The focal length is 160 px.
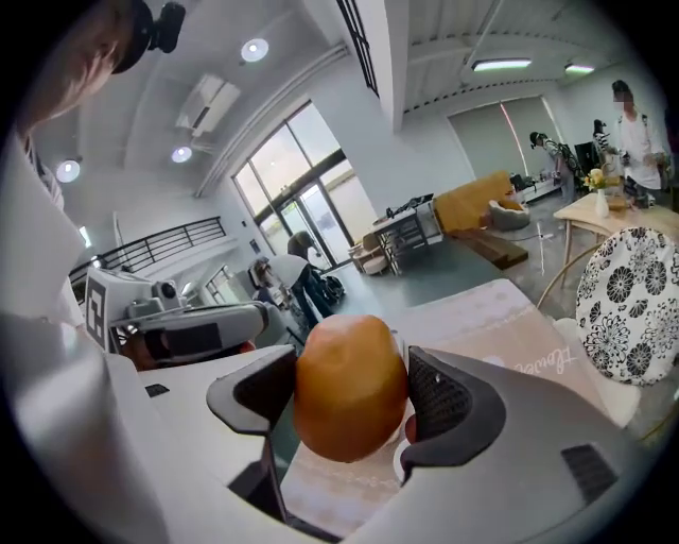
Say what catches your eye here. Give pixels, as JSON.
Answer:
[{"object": "food", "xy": [349, 384]}]

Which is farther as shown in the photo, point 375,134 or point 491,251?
point 375,134

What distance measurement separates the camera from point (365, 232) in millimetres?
3827

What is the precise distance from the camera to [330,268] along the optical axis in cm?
451.1

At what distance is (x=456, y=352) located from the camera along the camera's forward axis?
309 millimetres

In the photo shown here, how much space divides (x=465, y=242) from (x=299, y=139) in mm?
4220

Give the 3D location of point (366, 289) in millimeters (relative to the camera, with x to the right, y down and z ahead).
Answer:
(305, 307, 2466)

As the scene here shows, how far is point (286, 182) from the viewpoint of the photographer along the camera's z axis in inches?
148.36

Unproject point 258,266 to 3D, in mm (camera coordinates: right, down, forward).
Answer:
(-2575, -106, 4303)

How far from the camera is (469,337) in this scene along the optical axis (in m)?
0.32

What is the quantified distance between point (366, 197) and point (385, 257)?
67.57 inches

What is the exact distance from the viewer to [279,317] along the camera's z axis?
47.76 inches

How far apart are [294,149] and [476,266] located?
4.45 metres

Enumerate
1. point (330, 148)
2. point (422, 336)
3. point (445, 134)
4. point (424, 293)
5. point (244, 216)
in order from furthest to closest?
point (244, 216) > point (330, 148) > point (445, 134) > point (424, 293) > point (422, 336)

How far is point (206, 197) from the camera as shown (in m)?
4.06

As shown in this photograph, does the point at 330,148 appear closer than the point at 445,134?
No

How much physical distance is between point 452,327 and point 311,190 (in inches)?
164.75

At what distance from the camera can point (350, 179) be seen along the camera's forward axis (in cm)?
340.1
